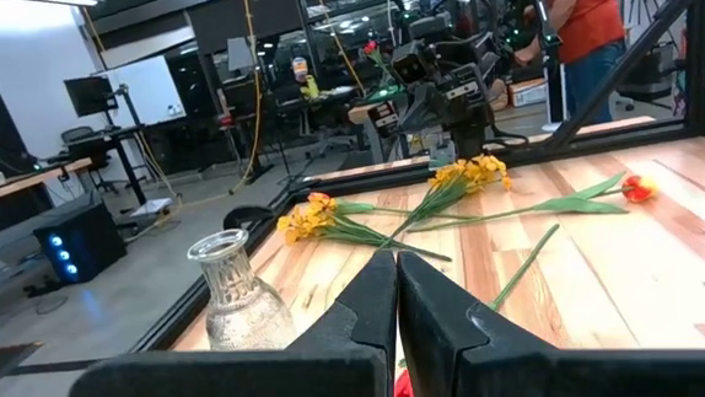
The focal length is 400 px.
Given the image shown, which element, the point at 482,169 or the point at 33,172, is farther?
the point at 33,172

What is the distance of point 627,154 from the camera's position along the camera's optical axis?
0.64 meters

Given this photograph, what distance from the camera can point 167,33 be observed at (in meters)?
5.01

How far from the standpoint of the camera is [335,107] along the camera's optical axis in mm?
4680

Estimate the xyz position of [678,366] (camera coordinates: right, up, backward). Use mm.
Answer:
(29, -15, -34)

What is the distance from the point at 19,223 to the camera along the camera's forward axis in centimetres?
292.4

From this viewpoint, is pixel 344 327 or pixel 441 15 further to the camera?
pixel 441 15

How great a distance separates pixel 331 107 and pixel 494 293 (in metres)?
4.46

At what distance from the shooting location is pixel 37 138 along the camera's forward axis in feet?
14.61

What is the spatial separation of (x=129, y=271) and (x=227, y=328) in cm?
319.8

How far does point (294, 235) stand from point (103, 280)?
301.1 cm

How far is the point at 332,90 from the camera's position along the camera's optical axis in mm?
4456

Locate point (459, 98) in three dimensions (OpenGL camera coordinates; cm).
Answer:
(14.9, 13.8, -55.0)

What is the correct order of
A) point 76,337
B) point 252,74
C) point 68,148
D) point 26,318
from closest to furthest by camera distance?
1. point 76,337
2. point 26,318
3. point 68,148
4. point 252,74

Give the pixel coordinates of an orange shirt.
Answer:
(582,25)

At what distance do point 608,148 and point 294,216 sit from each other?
547 millimetres

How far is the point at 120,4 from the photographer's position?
193.37 inches

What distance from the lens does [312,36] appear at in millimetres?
4712
